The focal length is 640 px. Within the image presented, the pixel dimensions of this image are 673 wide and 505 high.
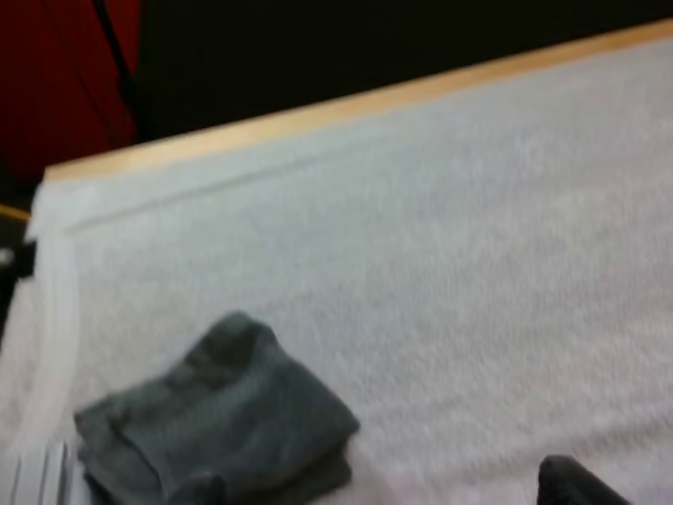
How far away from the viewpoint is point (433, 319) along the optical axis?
1.462ft

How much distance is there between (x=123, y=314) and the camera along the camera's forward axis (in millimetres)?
489

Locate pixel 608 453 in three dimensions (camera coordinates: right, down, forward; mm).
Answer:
(146, 108, 367)

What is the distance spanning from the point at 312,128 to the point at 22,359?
0.335 metres

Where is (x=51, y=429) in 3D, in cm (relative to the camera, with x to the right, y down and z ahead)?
(-19.7, 10.9, 42.4)

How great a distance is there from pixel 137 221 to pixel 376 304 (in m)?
0.243

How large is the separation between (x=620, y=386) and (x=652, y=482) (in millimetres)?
60

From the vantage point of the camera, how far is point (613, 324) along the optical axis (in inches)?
16.61

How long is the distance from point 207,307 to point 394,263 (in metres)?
0.146

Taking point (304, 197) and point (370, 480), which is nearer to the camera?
point (370, 480)

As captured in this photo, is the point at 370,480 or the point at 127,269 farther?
the point at 127,269

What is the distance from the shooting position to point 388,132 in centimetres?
62.5

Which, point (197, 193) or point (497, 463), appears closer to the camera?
point (497, 463)

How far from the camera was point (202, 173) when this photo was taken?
2.004ft

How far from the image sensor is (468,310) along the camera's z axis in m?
0.447

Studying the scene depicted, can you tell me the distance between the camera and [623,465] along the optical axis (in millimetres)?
362

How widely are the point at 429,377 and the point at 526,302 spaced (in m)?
0.090

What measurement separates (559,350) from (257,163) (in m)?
0.334

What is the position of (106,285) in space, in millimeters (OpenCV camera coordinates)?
(-194, 17, 514)

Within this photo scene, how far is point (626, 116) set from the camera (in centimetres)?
59.8

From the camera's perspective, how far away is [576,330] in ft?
1.391
